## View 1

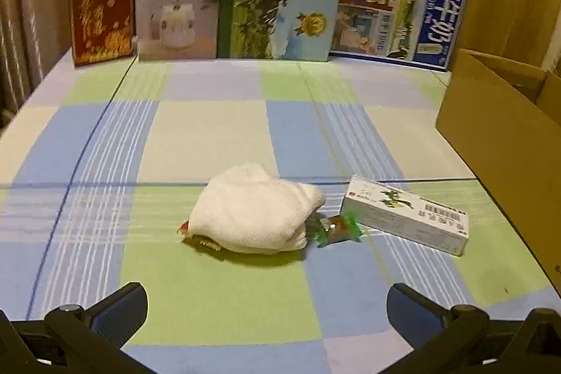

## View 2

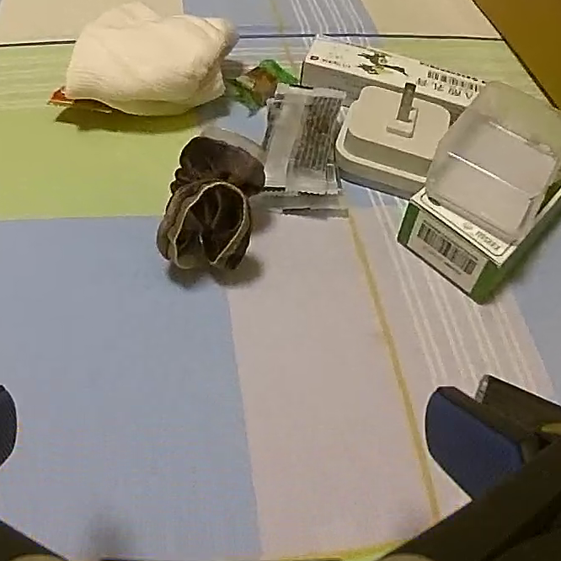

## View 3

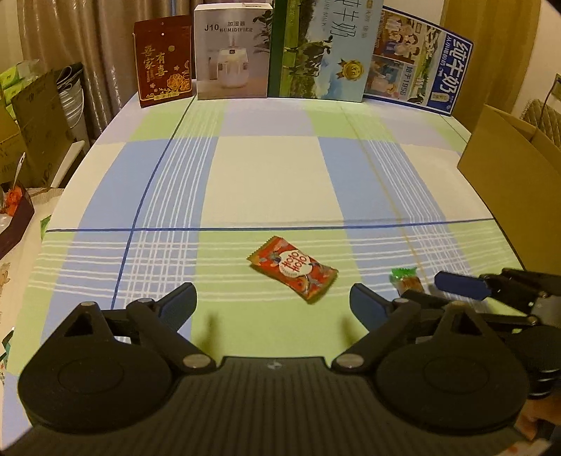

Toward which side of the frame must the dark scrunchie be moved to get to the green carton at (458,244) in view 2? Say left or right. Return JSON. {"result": "right"}
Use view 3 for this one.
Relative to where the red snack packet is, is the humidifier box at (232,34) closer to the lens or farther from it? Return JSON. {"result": "farther"}
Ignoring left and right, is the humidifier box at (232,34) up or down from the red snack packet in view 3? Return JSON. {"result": "up"}
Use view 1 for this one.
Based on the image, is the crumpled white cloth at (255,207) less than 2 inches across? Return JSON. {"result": false}
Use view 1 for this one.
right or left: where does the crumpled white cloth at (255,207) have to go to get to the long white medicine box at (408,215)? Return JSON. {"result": "right"}
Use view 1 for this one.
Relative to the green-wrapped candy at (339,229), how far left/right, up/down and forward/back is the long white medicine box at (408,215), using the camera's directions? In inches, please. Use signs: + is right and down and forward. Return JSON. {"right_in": 2.6, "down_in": -0.5, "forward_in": 0.2}
